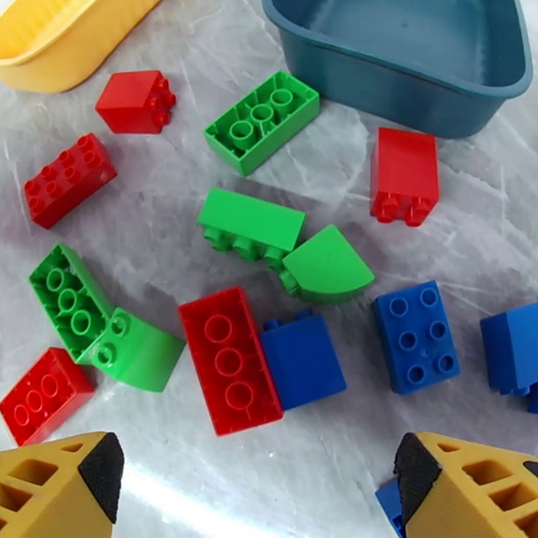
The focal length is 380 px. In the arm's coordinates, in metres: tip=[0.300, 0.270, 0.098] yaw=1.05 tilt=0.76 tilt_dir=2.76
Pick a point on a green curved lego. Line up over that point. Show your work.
Green curved lego: at (324, 272)
Where the gripper would land: (285, 418)
Gap right in the image ≈ 0.020 m
Gap up in the image ≈ 0.066 m
Image right, in the arm's axes = (cos(yaw), sin(yaw)) = (cos(1.05), sin(1.05)) = (0.498, 0.867)
Image up, in the arm's axes = (-sin(yaw), cos(yaw)) = (-0.867, 0.498)
Move = gap right × image right + gap up × image up = 0.020 × (0.498, 0.867) + 0.066 × (-0.867, 0.498) = (-0.047, 0.050) m
Goal = tip + move = (0.300, 0.270) + (-0.047, 0.050) = (0.253, 0.320) m
Distance to move = √((-0.047)² + 0.050²) = 0.069 m
Already lined up (within 0.02 m)? 0.069 ≥ 0.02, so no
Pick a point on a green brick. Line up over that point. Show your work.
Green brick: at (260, 124)
Where the gripper would land: (285, 418)
Gap right in the image ≈ -0.007 m
Gap up in the image ≈ 0.154 m
Image right, in the arm's axes = (cos(yaw), sin(yaw)) = (cos(1.05), sin(1.05)) = (0.498, 0.867)
Image up, in the arm's axes = (-sin(yaw), cos(yaw)) = (-0.867, 0.498)
Move = gap right × image right + gap up × image up = -0.007 × (0.498, 0.867) + 0.154 × (-0.867, 0.498) = (-0.137, 0.071) m
Goal = tip + move = (0.300, 0.270) + (-0.137, 0.071) = (0.163, 0.341) m
Distance to move = √((-0.137)² + 0.071²) = 0.154 m
Already lined up (within 0.02 m)? 0.154 ≥ 0.02, so no
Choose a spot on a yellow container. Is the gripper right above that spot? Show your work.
Yellow container: at (43, 45)
Where the gripper would land: (285, 418)
Gap right in the image ≈ -0.154 m
Gap up in the image ≈ 0.229 m
Image right, in the arm's axes = (cos(yaw), sin(yaw)) = (cos(1.05), sin(1.05)) = (0.498, 0.867)
Image up, in the arm's axes = (-sin(yaw), cos(yaw)) = (-0.867, 0.498)
Move = gap right × image right + gap up × image up = -0.154 × (0.498, 0.867) + 0.229 × (-0.867, 0.498) = (-0.275, -0.019) m
Goal = tip + move = (0.300, 0.270) + (-0.275, -0.019) = (0.025, 0.251) m
Distance to move = √((-0.275)² + (-0.019)²) = 0.276 m
Lined up (within 0.02 m)? 0.276 ≥ 0.02, so no
